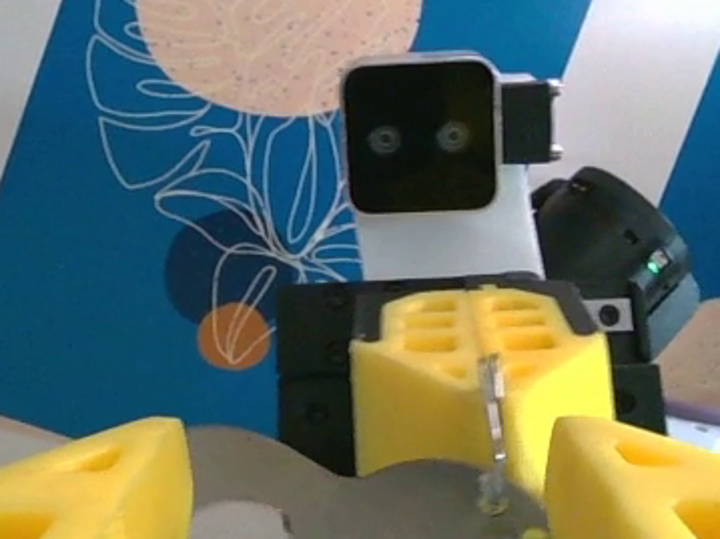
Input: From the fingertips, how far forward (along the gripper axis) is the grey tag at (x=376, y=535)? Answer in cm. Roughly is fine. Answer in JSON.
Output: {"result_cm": 2}
